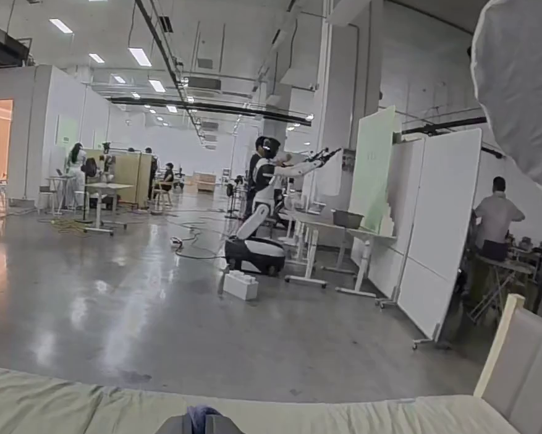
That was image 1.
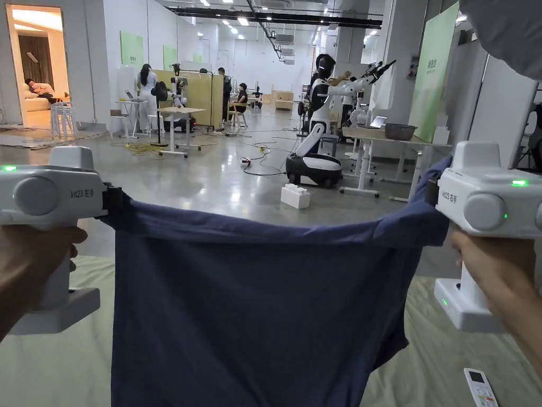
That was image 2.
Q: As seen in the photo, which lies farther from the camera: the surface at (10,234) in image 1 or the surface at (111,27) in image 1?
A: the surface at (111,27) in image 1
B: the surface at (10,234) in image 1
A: A
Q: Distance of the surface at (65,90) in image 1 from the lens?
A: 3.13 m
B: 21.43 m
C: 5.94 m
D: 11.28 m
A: C
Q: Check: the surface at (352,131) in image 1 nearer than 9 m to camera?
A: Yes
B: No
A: A
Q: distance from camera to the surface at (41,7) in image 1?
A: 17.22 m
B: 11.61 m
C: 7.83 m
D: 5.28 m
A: D
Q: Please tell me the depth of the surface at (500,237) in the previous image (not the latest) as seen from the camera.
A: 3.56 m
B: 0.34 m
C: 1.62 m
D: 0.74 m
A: A
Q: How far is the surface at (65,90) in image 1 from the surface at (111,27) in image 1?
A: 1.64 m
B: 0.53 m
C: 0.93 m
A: A
